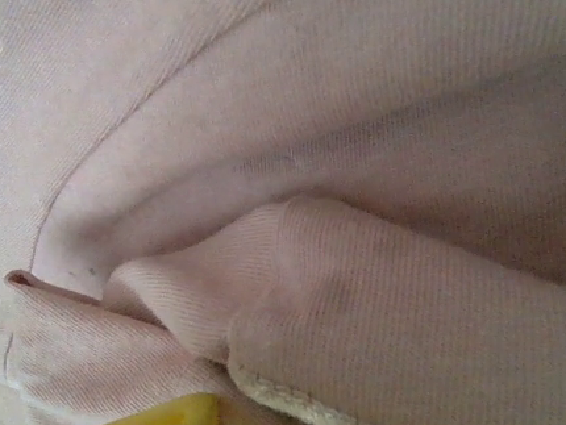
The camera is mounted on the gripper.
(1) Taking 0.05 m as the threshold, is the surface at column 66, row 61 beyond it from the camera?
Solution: yes
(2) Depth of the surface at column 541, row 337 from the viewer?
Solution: It's roughly 0.064 m from the lens.
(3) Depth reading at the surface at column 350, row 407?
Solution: 0.066 m, roughly.
